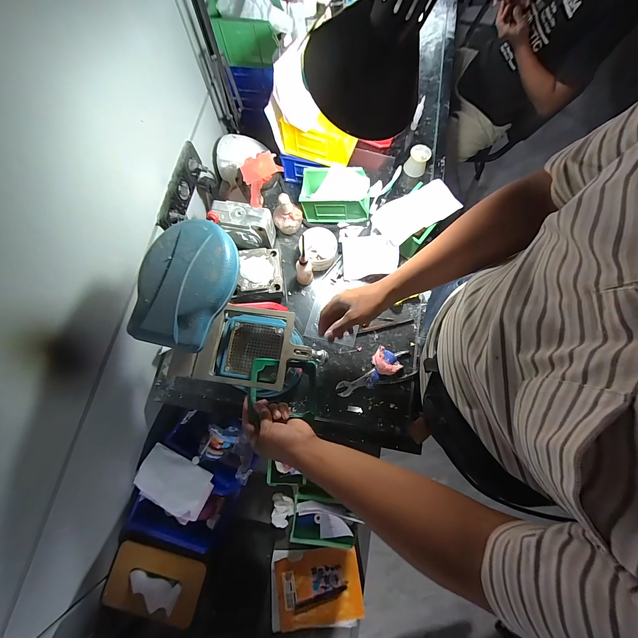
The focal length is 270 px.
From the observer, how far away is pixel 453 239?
1.341 ft

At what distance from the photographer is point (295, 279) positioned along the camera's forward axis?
2.279 feet

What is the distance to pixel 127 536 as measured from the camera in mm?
613

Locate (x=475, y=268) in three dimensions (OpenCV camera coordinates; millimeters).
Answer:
(254, -81, 435)

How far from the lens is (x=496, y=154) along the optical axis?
119.3cm

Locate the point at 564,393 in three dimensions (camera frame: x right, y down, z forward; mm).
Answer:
(198, 61, 217)

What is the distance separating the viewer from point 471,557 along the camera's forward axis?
0.939 feet

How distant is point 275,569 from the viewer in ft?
2.169

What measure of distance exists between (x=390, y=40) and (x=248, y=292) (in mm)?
467

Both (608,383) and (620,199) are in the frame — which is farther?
(620,199)

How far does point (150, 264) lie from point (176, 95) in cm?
54.3

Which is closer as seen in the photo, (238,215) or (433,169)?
(238,215)

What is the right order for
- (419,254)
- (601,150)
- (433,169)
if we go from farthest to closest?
1. (433,169)
2. (419,254)
3. (601,150)

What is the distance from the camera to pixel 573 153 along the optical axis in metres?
0.303

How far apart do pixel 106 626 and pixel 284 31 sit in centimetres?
131.2

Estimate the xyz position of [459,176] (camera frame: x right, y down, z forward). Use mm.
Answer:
(742, -753, 1421)

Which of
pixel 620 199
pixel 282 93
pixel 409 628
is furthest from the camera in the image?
pixel 409 628

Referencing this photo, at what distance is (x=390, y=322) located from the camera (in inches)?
26.07

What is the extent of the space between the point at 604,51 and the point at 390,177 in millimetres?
800

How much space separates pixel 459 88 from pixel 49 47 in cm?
131.3

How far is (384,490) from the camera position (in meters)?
0.363

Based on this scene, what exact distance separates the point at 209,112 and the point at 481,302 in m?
0.808

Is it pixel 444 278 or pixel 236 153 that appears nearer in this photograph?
pixel 444 278
